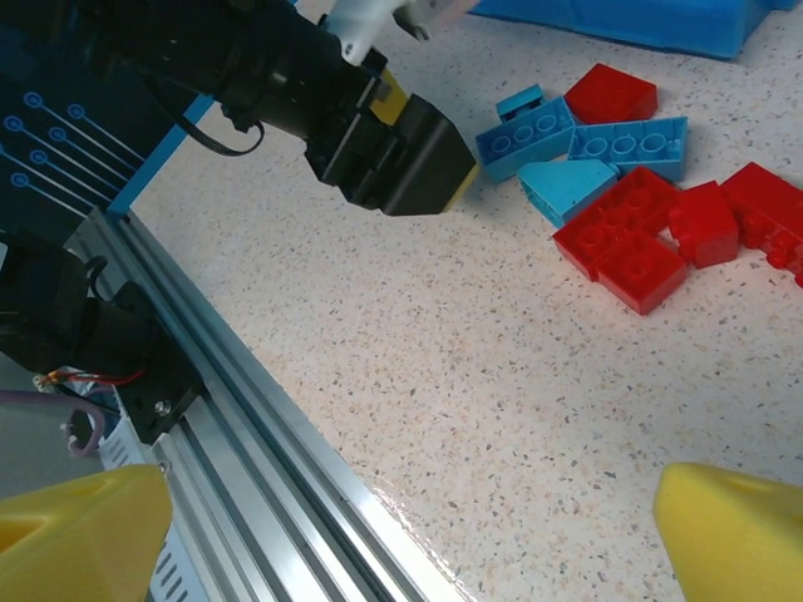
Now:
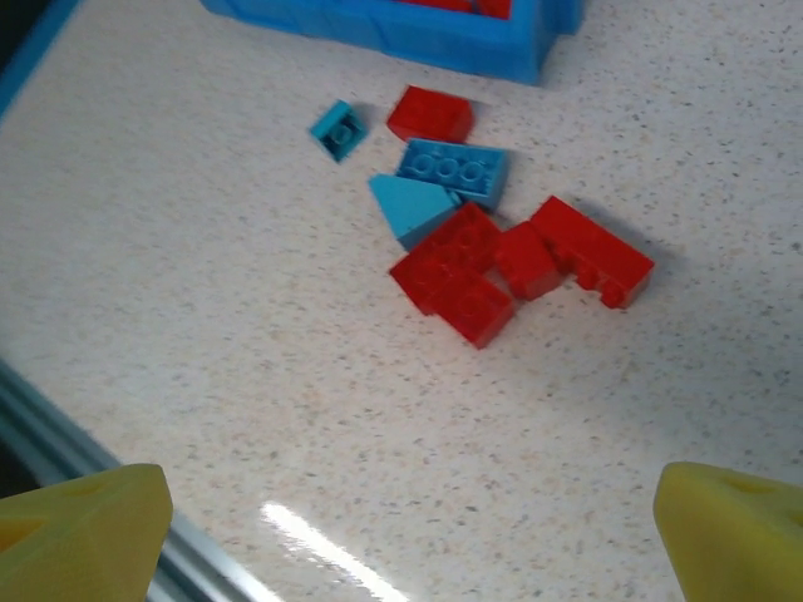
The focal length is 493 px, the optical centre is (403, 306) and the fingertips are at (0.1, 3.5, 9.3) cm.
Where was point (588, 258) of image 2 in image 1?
[786, 228]
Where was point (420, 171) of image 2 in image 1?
[594, 153]
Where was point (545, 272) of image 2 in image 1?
[726, 234]
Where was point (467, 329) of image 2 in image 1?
[631, 292]
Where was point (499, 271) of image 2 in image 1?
[672, 231]
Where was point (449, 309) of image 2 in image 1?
[615, 270]
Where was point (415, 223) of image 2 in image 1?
[583, 195]
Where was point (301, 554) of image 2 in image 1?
[425, 487]
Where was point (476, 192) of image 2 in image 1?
[656, 160]
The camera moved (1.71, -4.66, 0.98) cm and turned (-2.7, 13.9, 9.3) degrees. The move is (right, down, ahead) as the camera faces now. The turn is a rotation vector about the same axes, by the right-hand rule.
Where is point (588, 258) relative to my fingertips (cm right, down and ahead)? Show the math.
Match in image 1: (786, 228)
Lens distortion: small
With the camera's turn undone = (786, 228) rotated by (2.7, -13.9, -9.3) degrees = (609, 172)
Shift in y = 172 - 258 = -86 px
Pixels from centre = 172 - 306 = -134 px
Depth = (focal length * move down - pixels from centre * move ahead) / shift = (493 * (-4.66) - (-134) * 0.98) / (-86) = (-2297.38 - (-131.32)) / (-86) = -2166.06 / (-86) = 25.2 cm
Right of the camera = (x - centre x) * depth / focal length = (588 - 403) * 25.2 / 493 = 9.5 cm
Down from the camera = (y - centre y) * depth / focal length = (258 - 306) * 25.2 / 493 = -2.5 cm
From the fingertips = (right, down, depth) - fingertips = (9.5, -2.5, 25.2) - (0.1, 3.5, 9.3) = (9.4, -6.0, 15.9) cm
Between the fingers? no
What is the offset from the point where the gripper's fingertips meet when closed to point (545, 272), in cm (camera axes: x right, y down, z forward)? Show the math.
Match in image 1: (726, 234)
Lens distortion: small
With the camera's turn undone = (726, 234) rotated by (2.7, -13.9, -9.3) degrees = (563, 182)
Shift in y = 182 - 272 = -90 px
Pixels from centre = 182 - 306 = -124 px
Depth = (focal length * move down - pixels from centre * move ahead) / shift = (493 * (-4.66) - (-124) * 0.98) / (-90) = (-2297.38 - (-121.52)) / (-90) = -2175.86 / (-90) = 24.2 cm
Right of the camera = (x - centre x) * depth / focal length = (545 - 403) * 24.2 / 493 = 7.0 cm
Down from the camera = (y - centre y) * depth / focal length = (272 - 306) * 24.2 / 493 = -1.7 cm
From the fingertips = (right, down, depth) - fingertips = (7.0, -1.7, 24.2) - (0.1, 3.5, 9.3) = (6.9, -5.2, 14.9) cm
Between the fingers? no
